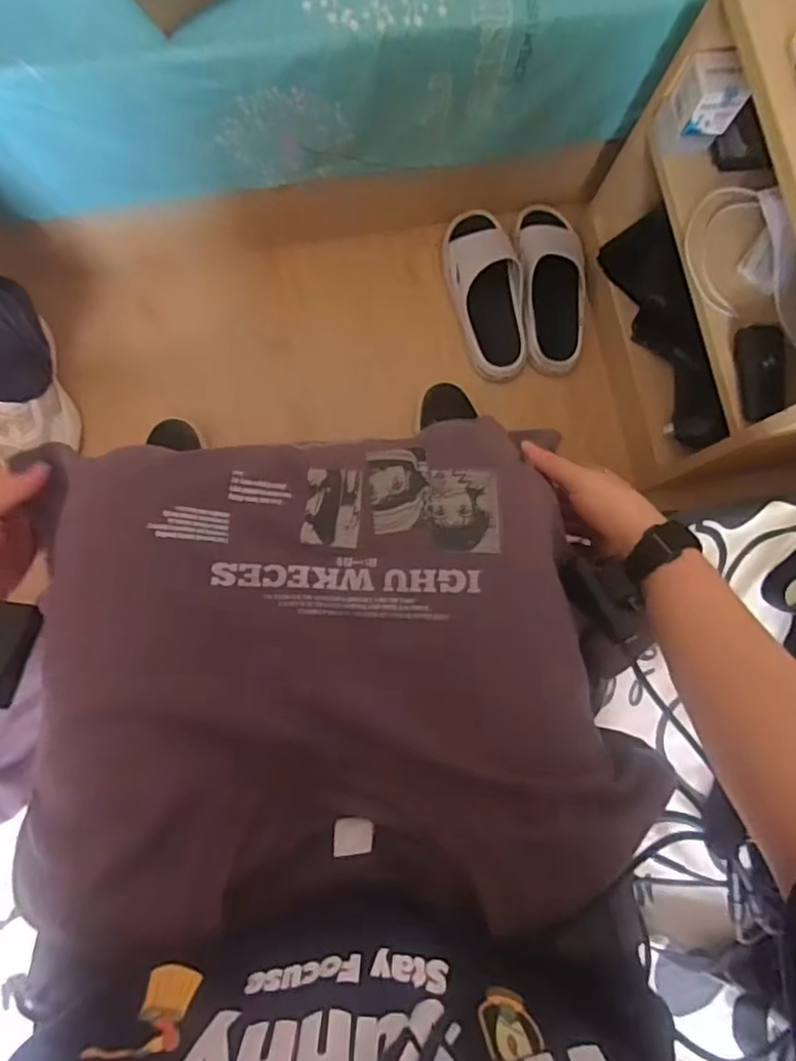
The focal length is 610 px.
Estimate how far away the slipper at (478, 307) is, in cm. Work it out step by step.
Edges: (466, 212), (508, 380)
Real size across the view ≈ 28.4 cm
Apparent size = √((508 - 466)² + (380 - 212)²) = 173 px
Depth = focal length · real size / apparent size = 610 · 28.4 / 173 = 100.1 cm
